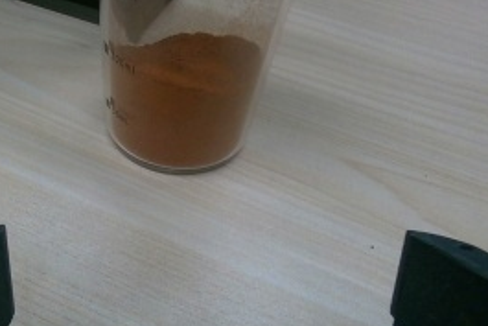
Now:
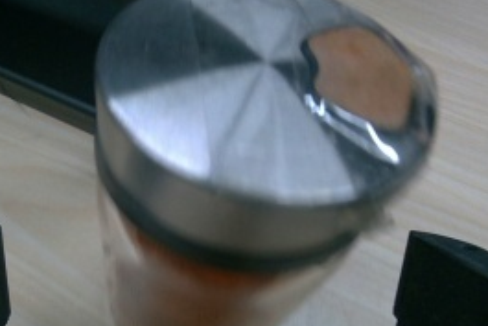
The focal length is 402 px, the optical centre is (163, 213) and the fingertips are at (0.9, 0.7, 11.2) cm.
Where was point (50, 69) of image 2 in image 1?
out of view
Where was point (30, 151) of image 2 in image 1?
[22, 29]
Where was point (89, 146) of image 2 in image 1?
[77, 26]
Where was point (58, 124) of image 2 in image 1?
[46, 12]
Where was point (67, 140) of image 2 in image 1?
[56, 23]
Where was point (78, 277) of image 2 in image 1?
[74, 110]
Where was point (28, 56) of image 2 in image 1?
out of view
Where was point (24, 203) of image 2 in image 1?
[20, 63]
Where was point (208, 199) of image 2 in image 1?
out of view
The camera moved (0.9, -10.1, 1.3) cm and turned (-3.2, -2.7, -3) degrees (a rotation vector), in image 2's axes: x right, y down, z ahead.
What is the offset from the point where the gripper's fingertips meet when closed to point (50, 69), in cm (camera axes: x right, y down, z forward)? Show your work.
Same point in image 1: out of view, so can't triangulate
Depth ~ 25.6 cm
Right of the camera = (x - centre x) * depth / focal length = (50 - 163) * 25.6 / 402 = -7.2 cm
Down from the camera = (y - centre y) * depth / focal length = (69 - 213) * 25.6 / 402 = -9.2 cm
Offset = (right, down, depth) - fingertips = (-7.2, -9.2, 25.6) - (0.9, 0.7, 11.2) = (-8.1, -9.9, 14.4) cm
Between the fingers? no
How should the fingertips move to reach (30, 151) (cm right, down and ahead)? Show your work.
Same point in image 1: (22, 29)
Lens distortion: small
Without the rotation = (22, 29) rotated by (3.2, 2.7, 3) degrees = (50, -3)
Disparity in y = -3 - 151 = -154 px
Pixels from centre = -3 - 213 = -216 px
Depth = (focal length * move down - pixels from centre * move ahead) / disparity = (402 * (-10.1) - (-216) * 1.3) / (-154) = (-4060.2 - (-280.8)) / (-154) = -3779.4 / (-154) = 24.5 cm
Right of the camera = (x - centre x) * depth / focal length = (30 - 163) * 24.5 / 402 = -8.1 cm
Down from the camera = (y - centre y) * depth / focal length = (151 - 213) * 24.5 / 402 = -3.8 cm
Offset = (right, down, depth) - fingertips = (-8.1, -3.8, 24.5) - (0.9, 0.7, 11.2) = (-9.0, -4.5, 13.3) cm
Between the fingers? no
